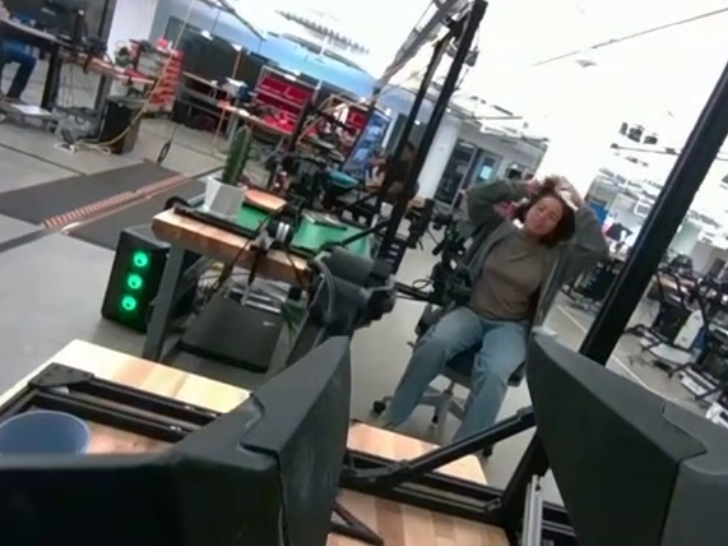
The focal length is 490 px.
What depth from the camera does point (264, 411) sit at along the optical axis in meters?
0.07

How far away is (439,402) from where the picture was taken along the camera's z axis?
261.5cm

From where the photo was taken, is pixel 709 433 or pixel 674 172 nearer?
pixel 709 433

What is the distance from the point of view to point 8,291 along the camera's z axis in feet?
8.28

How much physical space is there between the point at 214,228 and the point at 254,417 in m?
1.82

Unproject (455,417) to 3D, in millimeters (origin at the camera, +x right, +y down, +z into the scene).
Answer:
(522, 819, 2734)

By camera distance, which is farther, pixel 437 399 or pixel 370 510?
pixel 437 399

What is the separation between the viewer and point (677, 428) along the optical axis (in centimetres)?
6.3

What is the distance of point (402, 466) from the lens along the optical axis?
75.8 centimetres

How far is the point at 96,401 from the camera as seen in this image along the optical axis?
0.73 metres

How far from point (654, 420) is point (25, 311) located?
2.87 metres

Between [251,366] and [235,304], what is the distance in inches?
22.34

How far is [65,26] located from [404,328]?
457.2 centimetres

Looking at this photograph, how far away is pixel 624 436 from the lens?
0.07m

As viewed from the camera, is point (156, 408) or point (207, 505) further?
point (156, 408)

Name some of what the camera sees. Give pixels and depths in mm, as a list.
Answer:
- person [508, 304]: 2010 mm

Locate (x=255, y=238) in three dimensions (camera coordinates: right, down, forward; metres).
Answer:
(-0.384, -0.122, 1.805)

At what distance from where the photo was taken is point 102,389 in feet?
2.49
